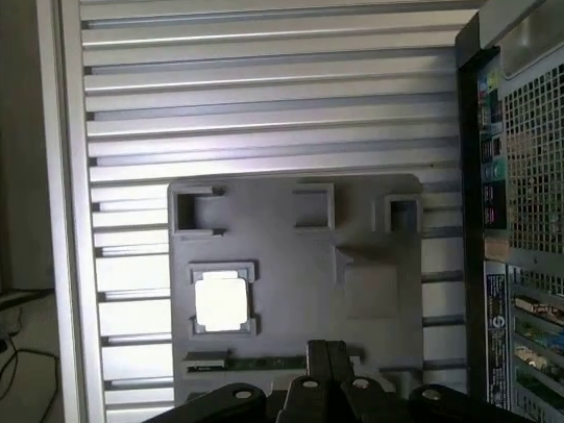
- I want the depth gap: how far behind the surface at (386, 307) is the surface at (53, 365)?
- 97.1 centimeters.
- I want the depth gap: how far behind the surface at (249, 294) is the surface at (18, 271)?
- 82.9 centimeters.
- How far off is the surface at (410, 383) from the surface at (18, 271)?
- 120.3 centimeters.
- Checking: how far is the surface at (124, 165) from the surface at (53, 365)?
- 108.5 centimeters.
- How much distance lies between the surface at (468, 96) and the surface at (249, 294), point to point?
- 24.4 centimeters.
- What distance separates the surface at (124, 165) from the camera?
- 36.2 centimeters.
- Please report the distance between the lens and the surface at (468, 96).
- 33.2 centimeters.
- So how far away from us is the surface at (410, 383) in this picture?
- 33.3 centimeters.
